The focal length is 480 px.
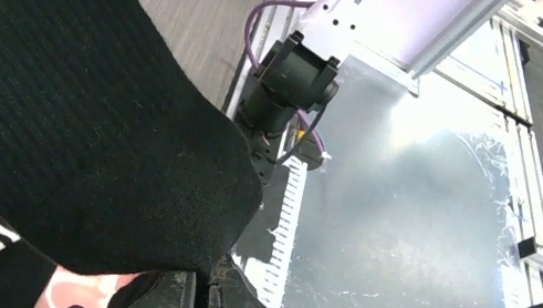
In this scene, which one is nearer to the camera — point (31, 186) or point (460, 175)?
point (31, 186)

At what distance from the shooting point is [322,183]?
2.130 ft

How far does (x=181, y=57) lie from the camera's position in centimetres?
65.7

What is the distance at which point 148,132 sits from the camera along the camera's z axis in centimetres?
12.4

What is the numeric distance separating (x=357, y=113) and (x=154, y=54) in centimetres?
67.4

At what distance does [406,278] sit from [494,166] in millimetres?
359

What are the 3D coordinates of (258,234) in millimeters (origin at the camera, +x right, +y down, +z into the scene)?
(-16, 93, 548)

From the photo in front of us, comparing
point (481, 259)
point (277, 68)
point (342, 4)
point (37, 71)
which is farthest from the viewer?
point (481, 259)

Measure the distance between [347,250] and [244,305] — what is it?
528mm

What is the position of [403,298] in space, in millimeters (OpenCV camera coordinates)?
(162, 181, 607)

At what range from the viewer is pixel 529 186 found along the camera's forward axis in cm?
90.3

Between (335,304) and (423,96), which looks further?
(423,96)

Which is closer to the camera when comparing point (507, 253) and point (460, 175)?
point (507, 253)

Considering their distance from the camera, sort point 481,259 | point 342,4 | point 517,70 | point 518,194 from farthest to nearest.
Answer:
point 517,70 → point 518,194 → point 481,259 → point 342,4

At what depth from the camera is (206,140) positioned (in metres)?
0.133

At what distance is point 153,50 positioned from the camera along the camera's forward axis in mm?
121

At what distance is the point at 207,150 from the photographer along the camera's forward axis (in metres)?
0.134

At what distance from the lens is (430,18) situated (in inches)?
33.57

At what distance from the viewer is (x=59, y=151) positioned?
11.3 centimetres

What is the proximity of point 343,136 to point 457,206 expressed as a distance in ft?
0.692

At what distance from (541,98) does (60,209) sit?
3.763 m

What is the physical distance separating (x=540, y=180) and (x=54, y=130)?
985 millimetres

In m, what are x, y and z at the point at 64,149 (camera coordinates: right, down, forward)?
(-0.052, -0.001, 0.114)
